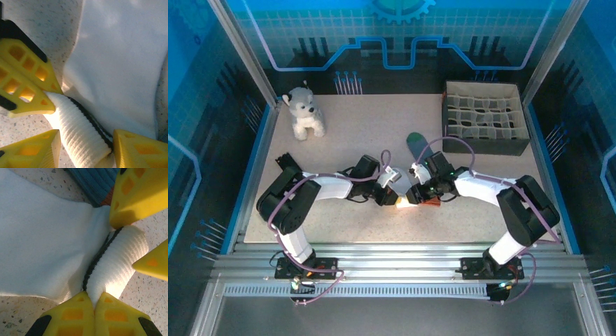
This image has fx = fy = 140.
- The white sock at (32,237): still ahead of the fingertips after they advance 1 cm in the direction they face?
= yes
- Where does the white sock at (32,237) sit, left or right, with respect to the gripper?
= left
- Gripper vs the white sock at (32,237) in the camera picture: move up or move down to point straight at it?
= up
